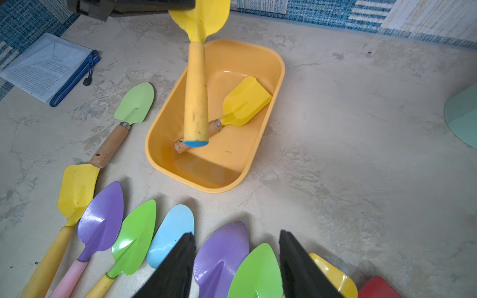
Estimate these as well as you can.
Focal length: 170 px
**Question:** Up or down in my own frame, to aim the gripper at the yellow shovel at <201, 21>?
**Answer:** Up

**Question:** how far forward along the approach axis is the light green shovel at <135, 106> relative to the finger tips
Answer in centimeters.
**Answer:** 30.1cm

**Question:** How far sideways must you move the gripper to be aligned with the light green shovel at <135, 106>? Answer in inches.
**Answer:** Left by 8.8in

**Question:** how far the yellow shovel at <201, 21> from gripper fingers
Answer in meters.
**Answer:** 0.216m

